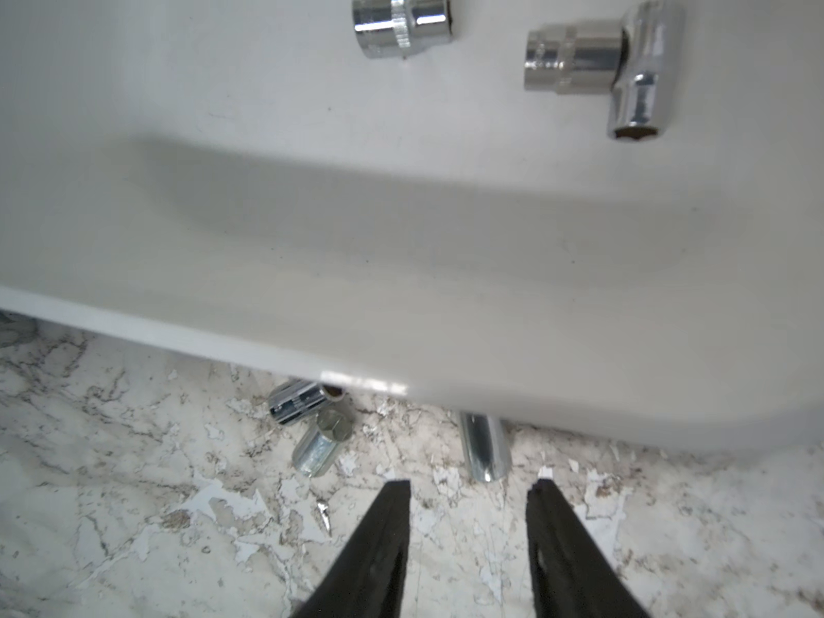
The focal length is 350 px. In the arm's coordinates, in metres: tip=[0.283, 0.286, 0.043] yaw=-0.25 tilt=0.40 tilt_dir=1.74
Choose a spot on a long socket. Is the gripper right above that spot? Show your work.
Long socket: at (484, 446)
Where the gripper would land: (477, 440)
Gap right in the image: about 0.002 m
Gap up in the image: about -0.001 m
Image right, in the arm's axes = (cos(yaw), sin(yaw)) = (cos(-0.25), sin(-0.25)) = (0.969, -0.247)
Image up, in the arm's axes = (-sin(yaw), cos(yaw)) = (0.247, 0.969)
Move = gap right * image right + gap up * image up = 0.002 * (0.969, -0.247) + (-0.001) * (0.247, 0.969) = (0.002, -0.001) m
Target = tip + move = (0.283, 0.286) + (0.002, -0.001) = (0.285, 0.285) m
Length of the move = sqrt(0.002^2 + (-0.001)^2) = 0.002 m
Lined up (within 0.02 m)? 0.002 < 0.02, so yes
